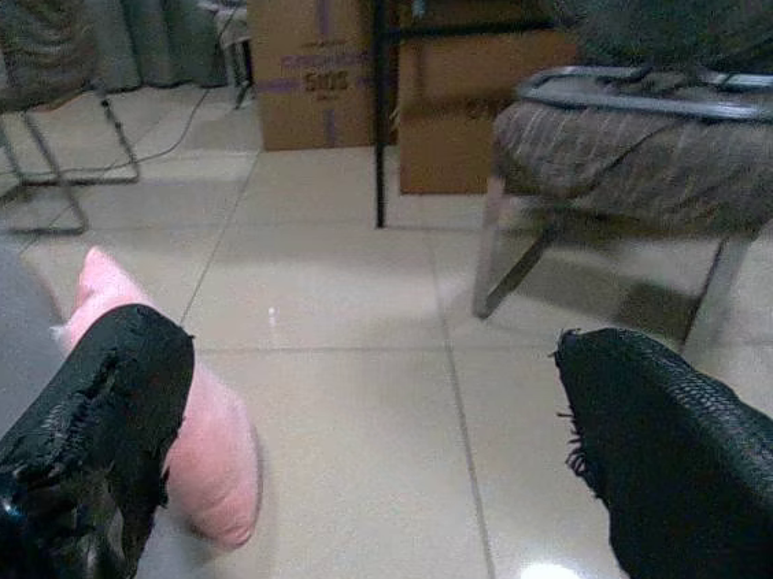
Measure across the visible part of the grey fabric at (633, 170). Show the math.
Actual span ≈ 13.8 cm
Endpoints: (629, 215), (639, 114)
Apparent span = sqrt((639 - 629)^2 + (215 - 114)^2) = 101 px
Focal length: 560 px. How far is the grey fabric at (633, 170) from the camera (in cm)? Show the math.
Depth = focal length * actual span / apparent span = 560 * 13.8 / 101 = 76.5 cm
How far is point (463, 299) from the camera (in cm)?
113.5
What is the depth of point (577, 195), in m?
0.814
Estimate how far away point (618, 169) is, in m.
0.765
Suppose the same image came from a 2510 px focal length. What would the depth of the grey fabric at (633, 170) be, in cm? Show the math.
Depth = focal length * actual span / apparent span = 2510 * 13.8 / 101 = 343.0 cm
